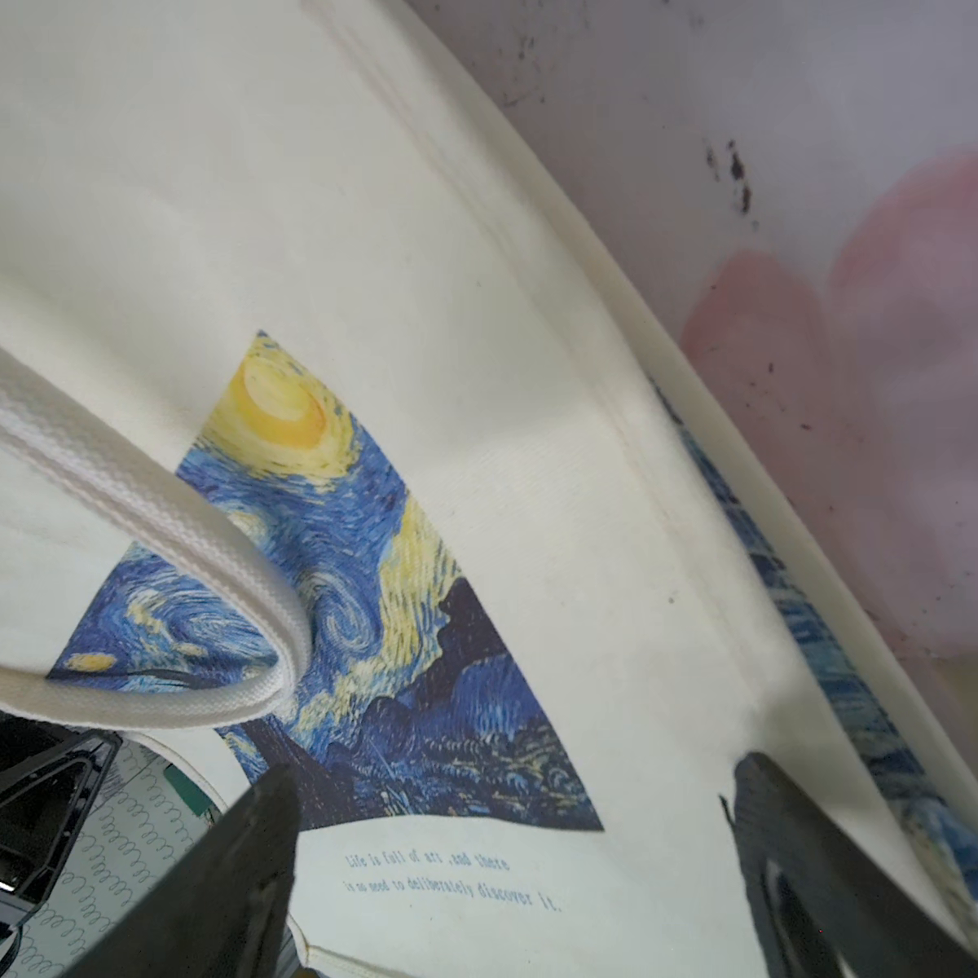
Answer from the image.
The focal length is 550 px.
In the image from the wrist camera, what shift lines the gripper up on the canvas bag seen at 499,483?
left by 0.1 inches, then up by 1.4 inches

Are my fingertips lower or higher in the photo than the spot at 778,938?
higher

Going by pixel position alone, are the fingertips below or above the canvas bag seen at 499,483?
below

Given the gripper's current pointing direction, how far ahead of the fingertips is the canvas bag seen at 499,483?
1.6 inches

